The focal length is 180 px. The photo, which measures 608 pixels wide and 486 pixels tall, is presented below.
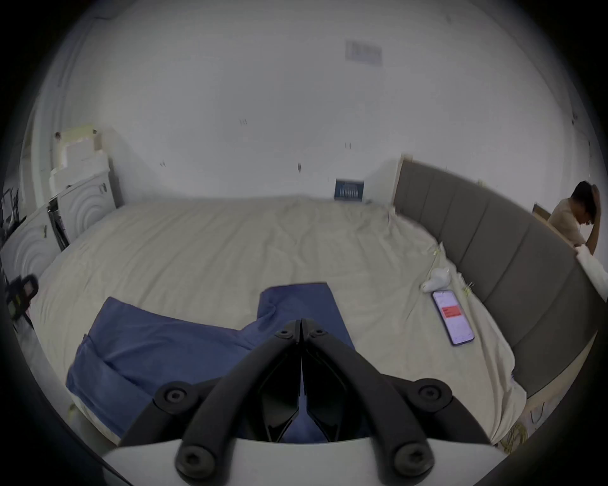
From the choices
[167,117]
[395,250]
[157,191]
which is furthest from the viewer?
[157,191]

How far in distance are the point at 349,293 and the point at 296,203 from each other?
602 millimetres

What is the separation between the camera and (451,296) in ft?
1.217

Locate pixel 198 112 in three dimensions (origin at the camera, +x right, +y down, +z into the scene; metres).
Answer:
(-0.651, -0.807, 0.783)

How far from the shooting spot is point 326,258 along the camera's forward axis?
519mm

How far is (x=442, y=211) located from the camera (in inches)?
21.19

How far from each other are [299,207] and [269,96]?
67.3 cm

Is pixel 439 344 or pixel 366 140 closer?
pixel 439 344

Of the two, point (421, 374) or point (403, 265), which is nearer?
point (421, 374)

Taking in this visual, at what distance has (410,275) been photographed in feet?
1.484

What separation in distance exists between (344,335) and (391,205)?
3.002 ft

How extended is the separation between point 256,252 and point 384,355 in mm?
427

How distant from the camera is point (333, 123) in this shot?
852 millimetres

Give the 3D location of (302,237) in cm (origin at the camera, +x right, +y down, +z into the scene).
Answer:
(-0.6, -1.9, 61.0)

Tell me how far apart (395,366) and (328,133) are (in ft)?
3.463

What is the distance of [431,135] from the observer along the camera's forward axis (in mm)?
826

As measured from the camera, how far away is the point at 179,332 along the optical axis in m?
0.273

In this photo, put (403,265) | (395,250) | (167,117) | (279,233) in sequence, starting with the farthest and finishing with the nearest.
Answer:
(167,117) → (279,233) → (395,250) → (403,265)

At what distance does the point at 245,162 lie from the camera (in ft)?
3.181

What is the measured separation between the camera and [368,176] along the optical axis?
100.4 cm

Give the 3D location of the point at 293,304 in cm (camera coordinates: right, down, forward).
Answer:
(-2.2, 12.7, 35.9)

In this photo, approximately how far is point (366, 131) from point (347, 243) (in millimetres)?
735
